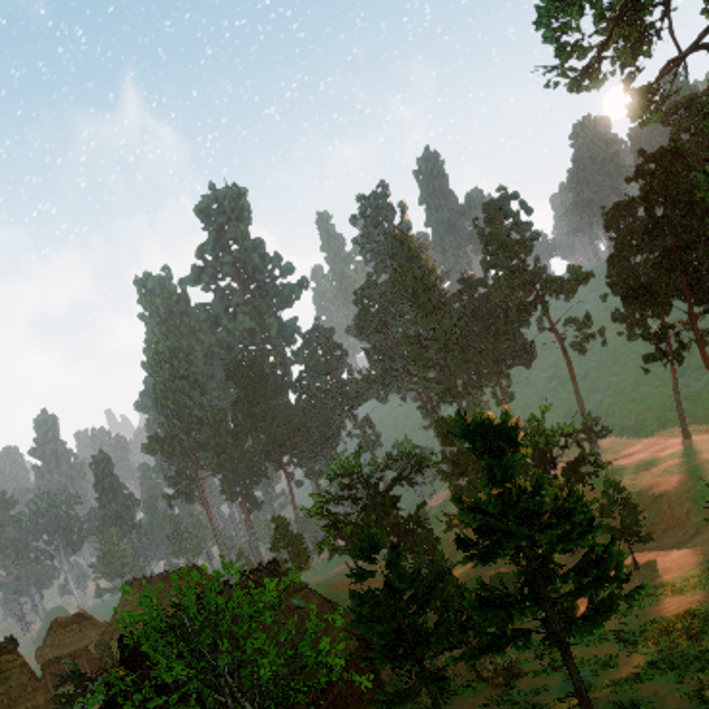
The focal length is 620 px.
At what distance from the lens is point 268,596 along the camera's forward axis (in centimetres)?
1785

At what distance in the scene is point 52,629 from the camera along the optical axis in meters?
59.7

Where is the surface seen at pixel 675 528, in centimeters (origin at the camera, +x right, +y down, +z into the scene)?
(2317, 1272, 4276)

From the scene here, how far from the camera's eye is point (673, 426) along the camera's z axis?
65.4 meters

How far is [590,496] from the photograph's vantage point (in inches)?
2083

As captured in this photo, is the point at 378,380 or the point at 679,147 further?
the point at 378,380

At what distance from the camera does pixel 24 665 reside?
36.1m

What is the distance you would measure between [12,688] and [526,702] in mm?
30288

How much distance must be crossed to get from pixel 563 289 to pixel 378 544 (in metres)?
49.0

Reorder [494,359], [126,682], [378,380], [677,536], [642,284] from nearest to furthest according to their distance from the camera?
[126,682] < [677,536] < [642,284] < [494,359] < [378,380]

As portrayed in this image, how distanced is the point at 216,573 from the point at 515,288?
55630mm

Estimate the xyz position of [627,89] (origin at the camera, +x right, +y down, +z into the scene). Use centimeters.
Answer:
(1661, -1559, 4044)

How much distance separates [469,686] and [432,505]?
50.4 meters

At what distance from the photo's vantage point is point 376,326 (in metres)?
81.3

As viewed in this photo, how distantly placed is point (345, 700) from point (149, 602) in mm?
14310

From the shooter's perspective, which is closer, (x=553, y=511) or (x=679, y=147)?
(x=553, y=511)

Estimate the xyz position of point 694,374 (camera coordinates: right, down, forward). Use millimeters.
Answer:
(40904, 2931, 74232)

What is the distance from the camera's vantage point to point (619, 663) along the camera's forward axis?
81.1 ft

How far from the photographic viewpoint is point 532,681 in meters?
25.8

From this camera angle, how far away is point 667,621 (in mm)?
27540

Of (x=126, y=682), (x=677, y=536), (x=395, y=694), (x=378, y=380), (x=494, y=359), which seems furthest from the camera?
(x=378, y=380)

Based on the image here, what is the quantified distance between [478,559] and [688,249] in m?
36.5

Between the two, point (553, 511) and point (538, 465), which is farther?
point (538, 465)
